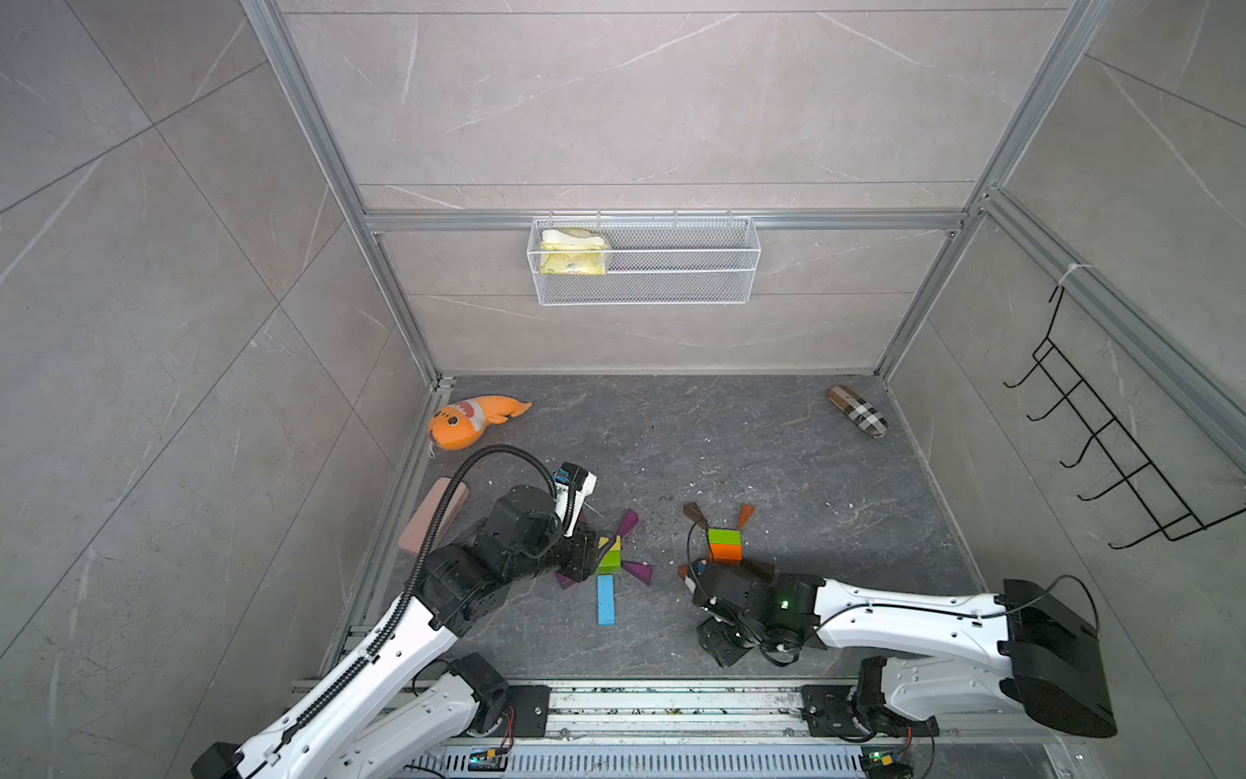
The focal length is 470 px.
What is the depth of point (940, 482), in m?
1.078
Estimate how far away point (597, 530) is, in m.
0.639
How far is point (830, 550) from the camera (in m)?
0.930
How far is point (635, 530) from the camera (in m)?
0.954
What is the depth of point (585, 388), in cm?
120.4
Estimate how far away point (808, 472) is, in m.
1.039
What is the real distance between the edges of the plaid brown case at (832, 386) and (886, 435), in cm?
16.6
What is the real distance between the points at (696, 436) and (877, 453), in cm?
41.2
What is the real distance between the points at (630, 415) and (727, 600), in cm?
60.6
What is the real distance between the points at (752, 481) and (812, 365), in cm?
40.7
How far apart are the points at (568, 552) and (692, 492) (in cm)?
44.9
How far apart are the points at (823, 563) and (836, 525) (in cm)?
8.9
